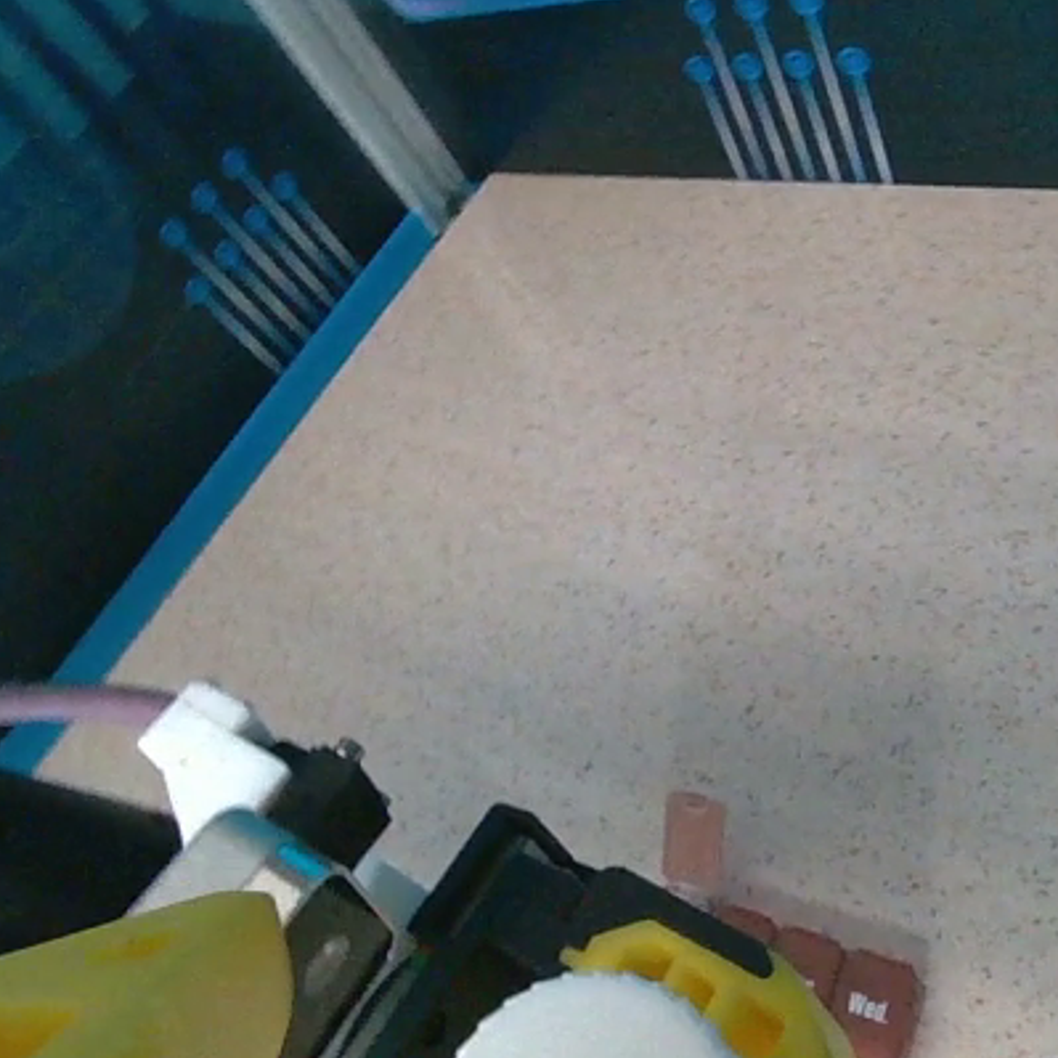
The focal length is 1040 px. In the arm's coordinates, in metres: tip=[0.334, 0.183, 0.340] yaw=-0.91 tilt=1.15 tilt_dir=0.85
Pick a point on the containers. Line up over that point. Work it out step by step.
Containers: pixel (831, 953)
Going straight down, the gripper lands: below the image
Gap right in the image ≈ -0.065 m
Gap up in the image ≈ 0.089 m
Image right, in the arm's axes = (cos(yaw), sin(yaw)) = (cos(-0.91), sin(-0.91)) = (0.614, -0.790)
Image up, in the arm's axes = (-sin(yaw), cos(yaw)) = (0.790, 0.614)
Move = gap right × image right + gap up × image up = -0.065 × (0.614, -0.790) + 0.089 × (0.790, 0.614) = (0.030, 0.106) m
Target = tip + move = (0.334, 0.183) + (0.030, 0.106) = (0.364, 0.289) m
Length of the move = √(0.030² + 0.106²) = 0.110 m
Lined up already (within 0.02 m)? 0.110 ≥ 0.02, so no
